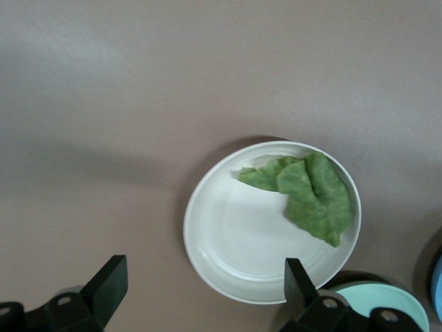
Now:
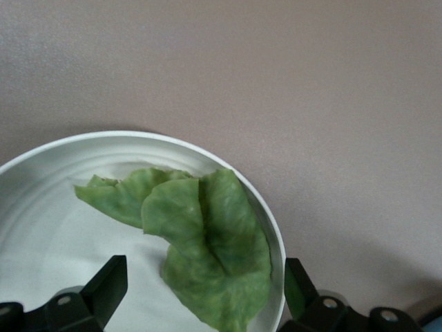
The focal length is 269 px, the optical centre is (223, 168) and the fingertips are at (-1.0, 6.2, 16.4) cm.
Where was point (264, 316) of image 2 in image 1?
[349, 232]
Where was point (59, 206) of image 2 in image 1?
[227, 186]
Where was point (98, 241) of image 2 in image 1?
[248, 201]
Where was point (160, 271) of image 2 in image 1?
[284, 212]
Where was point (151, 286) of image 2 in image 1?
[280, 222]
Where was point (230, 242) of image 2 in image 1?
[326, 190]
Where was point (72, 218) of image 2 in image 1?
[234, 191]
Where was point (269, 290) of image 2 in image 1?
[350, 215]
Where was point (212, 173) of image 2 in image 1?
[309, 155]
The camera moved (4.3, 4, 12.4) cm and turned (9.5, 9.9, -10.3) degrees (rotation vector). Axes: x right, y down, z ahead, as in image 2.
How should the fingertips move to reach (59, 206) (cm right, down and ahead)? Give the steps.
Match in image 1: (227, 186)
Lens distortion: small
Without the rotation = (227, 186) rotated by (-9.5, -9.9, 10.3) degrees = (172, 228)
Disparity in x = 172 − 59 = 113 px
Pixels from centre = 172 − 223 = -51 px
Depth = (focal length × move right − pixels from centre × move ahead) ÷ disparity = (269 × 4.3 − (-51) × 12.4) ÷ 113 = (1156.7 − (-632.4)) ÷ 113 = 1789.1 ÷ 113 = 15.8 cm
Right of the camera = (x − centre x) × depth ÷ focal length = (59 − 223) × 15.8 ÷ 269 = -9.6 cm
Down from the camera = (y − centre y) × depth ÷ focal length = (206 − 168) × 15.8 ÷ 269 = 2.2 cm
Offset = (right, down, depth) − fingertips = (-9.6, 2.2, 15.8) − (-1.0, 6.2, 16.4) = (-8.6, -4.0, -0.6) cm
Would closing now pinch that exact spot? no
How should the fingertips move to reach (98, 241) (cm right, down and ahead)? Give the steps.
Match in image 1: (248, 201)
Lens distortion: small
Without the rotation = (248, 201) rotated by (-9.5, -9.9, 10.3) degrees = (191, 247)
Disparity in x = 191 − 98 = 93 px
Pixels from centre = 191 − 223 = -32 px
Depth = (focal length × move right − pixels from centre × move ahead) ÷ disparity = (269 × 4.3 − (-32) × 12.4) ÷ 93 = (1156.7 − (-396.8)) ÷ 93 = 1553.5 ÷ 93 = 16.7 cm
Right of the camera = (x − centre x) × depth ÷ focal length = (98 − 223) × 16.7 ÷ 269 = -7.8 cm
Down from the camera = (y − centre y) × depth ÷ focal length = (241 − 168) × 16.7 ÷ 269 = 4.5 cm
Offset = (right, down, depth) − fingertips = (-7.8, 4.5, 16.7) − (-1.0, 6.2, 16.4) = (-6.8, -1.7, 0.3) cm
Would closing now pinch that exact spot? no
